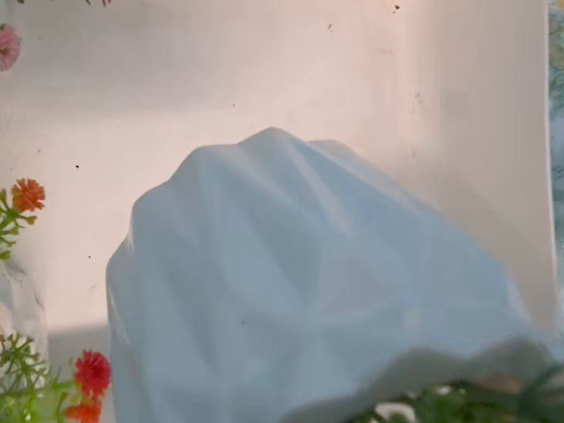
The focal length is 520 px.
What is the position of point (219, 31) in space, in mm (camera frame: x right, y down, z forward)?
(-38, -95, 294)

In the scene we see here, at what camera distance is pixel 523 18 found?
1.011 feet

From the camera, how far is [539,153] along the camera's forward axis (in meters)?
0.31

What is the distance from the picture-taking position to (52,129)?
9.86 inches

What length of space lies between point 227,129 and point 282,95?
1.58 inches

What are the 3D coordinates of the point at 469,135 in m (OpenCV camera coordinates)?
(0.106, -0.042, 0.342)

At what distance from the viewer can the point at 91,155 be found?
0.857 feet

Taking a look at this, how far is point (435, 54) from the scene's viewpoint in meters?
0.35

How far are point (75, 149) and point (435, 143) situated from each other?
0.23 meters

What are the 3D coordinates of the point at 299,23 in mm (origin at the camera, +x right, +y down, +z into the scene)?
(7, -104, 319)

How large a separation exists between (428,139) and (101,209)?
215mm

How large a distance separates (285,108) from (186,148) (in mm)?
66

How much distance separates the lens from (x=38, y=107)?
0.808 ft

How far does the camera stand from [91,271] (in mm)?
263

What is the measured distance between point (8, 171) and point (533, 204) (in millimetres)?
280

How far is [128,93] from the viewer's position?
0.27 m

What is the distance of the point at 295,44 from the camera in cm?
31.8
